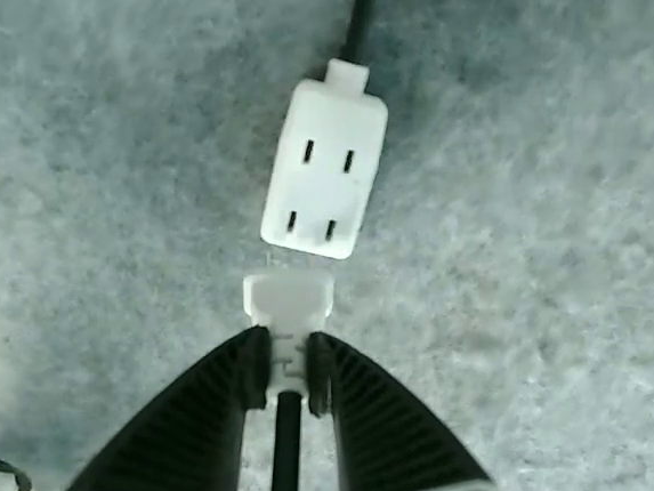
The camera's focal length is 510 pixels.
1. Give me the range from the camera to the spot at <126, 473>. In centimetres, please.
8.1 cm
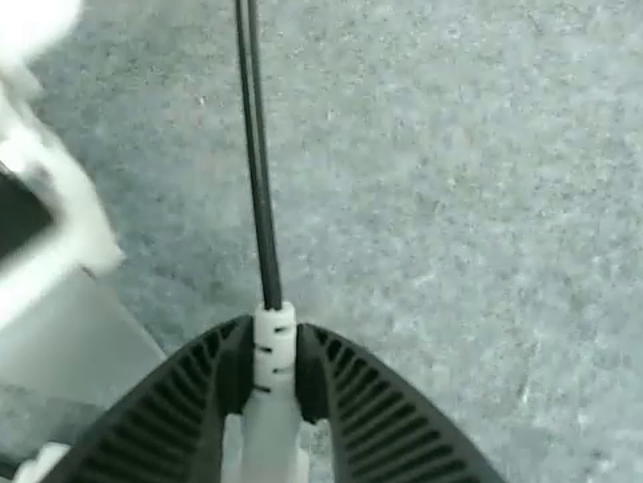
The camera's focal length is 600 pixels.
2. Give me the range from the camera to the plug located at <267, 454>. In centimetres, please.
12.3 cm
